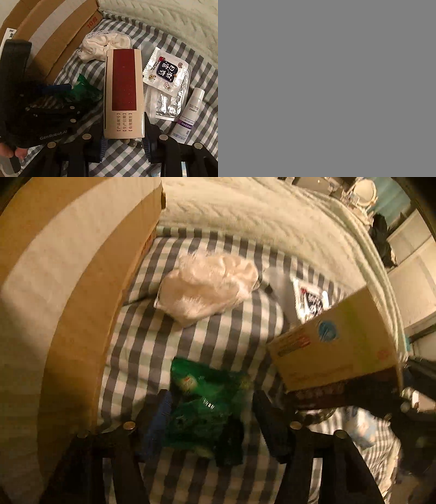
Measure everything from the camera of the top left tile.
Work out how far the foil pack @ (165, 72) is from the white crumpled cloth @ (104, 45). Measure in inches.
That's roughly 4 inches.
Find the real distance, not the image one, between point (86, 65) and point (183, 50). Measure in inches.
approx 7 inches
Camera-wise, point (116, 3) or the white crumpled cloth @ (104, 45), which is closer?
It's the white crumpled cloth @ (104, 45).
